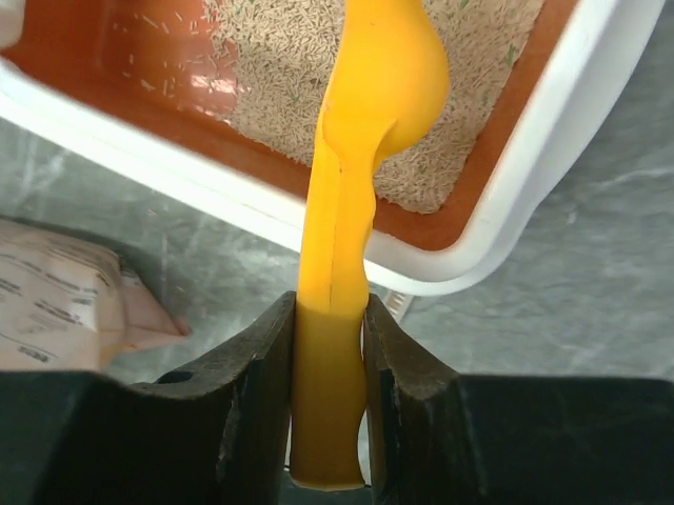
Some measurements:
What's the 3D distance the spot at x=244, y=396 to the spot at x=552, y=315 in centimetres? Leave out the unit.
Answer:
32
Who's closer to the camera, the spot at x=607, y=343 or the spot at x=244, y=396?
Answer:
spot at x=244, y=396
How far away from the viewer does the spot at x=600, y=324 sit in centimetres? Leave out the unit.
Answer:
33
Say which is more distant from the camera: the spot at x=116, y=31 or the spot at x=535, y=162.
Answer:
spot at x=116, y=31
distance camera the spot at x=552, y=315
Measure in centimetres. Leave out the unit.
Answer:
33
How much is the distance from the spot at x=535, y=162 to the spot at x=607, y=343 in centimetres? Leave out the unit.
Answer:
25
